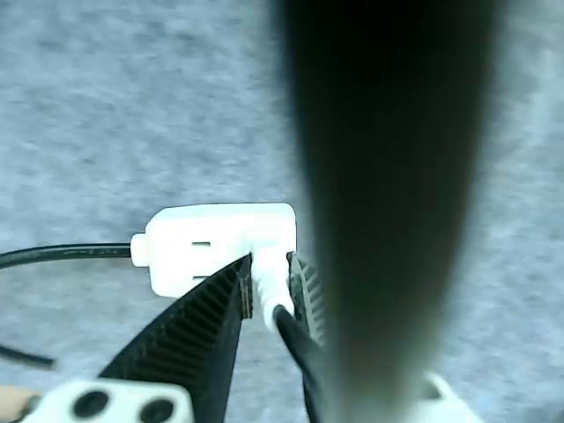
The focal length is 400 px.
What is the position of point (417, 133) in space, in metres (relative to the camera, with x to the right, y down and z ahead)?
(0.046, -0.027, 0.137)

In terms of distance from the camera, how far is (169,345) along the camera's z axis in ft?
0.29

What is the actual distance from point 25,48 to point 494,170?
0.529ft

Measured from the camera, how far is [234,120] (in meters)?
0.13

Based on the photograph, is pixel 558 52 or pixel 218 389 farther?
pixel 558 52

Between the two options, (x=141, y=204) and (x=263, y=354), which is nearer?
(x=141, y=204)

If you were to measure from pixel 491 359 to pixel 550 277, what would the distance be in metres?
0.05

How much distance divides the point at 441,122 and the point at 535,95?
0.104 feet

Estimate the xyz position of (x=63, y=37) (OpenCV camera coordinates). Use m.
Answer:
(-0.067, -0.054, 0.123)

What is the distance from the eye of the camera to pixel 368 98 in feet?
0.43

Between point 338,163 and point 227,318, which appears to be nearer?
point 227,318

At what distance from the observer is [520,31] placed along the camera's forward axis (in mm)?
125

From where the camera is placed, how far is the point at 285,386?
0.608ft

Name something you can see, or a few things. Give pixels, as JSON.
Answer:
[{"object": "small white plug", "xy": [267, 279]}, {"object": "dark blurred cable", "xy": [378, 175]}, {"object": "white outlet socket", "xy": [216, 245]}]

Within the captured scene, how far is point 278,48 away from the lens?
125mm

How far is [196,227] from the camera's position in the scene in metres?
0.13

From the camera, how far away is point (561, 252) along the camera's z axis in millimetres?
158
